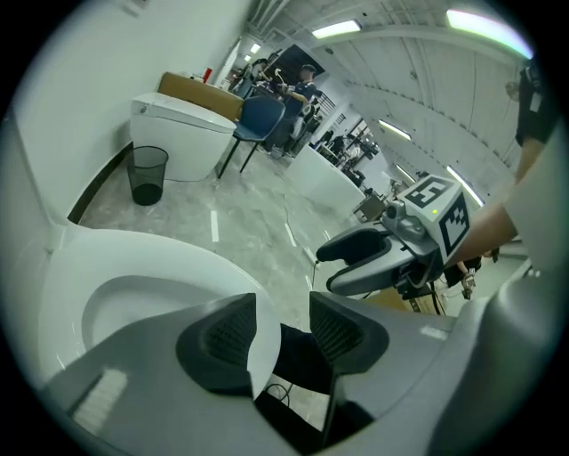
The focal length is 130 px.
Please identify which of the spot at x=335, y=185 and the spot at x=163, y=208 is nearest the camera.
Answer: the spot at x=163, y=208
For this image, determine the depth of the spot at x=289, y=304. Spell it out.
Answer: seventy-three centimetres
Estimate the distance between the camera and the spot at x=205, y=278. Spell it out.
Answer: twenty-three centimetres
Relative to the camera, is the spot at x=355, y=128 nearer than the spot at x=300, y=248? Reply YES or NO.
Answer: NO
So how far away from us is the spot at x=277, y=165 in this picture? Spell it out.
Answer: two hundred twenty centimetres
